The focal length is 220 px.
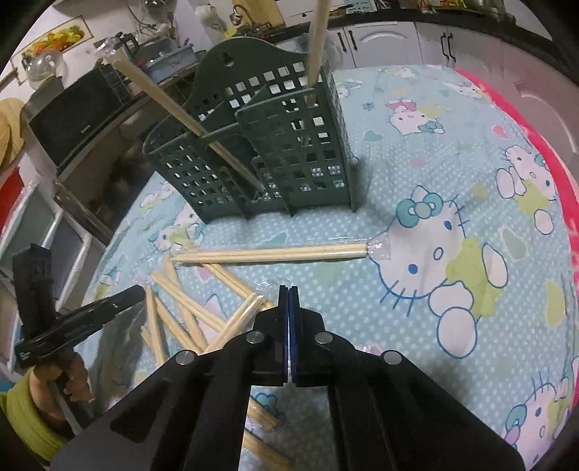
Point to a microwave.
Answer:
(71, 115)

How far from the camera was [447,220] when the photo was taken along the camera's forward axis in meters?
0.14

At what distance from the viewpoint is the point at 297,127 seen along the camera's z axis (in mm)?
137

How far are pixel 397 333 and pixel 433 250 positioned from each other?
64mm

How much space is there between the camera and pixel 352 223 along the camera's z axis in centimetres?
17.3

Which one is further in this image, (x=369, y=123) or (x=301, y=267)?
(x=369, y=123)

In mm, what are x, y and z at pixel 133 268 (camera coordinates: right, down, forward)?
(-218, 43, 257)

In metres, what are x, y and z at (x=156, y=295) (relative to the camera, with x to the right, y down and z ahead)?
(-0.145, 0.063, 0.209)

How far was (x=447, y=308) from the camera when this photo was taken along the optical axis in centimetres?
10.8

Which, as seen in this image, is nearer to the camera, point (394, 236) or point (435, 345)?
point (435, 345)

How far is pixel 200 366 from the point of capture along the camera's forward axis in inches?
2.55

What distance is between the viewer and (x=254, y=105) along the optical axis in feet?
0.41

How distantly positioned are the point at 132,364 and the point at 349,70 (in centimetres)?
70.2

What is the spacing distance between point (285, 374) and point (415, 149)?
0.23m

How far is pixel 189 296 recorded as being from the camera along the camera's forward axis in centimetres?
19.1

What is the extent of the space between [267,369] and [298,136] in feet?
0.45

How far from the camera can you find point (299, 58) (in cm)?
14.3

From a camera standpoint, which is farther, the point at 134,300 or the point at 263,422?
the point at 134,300
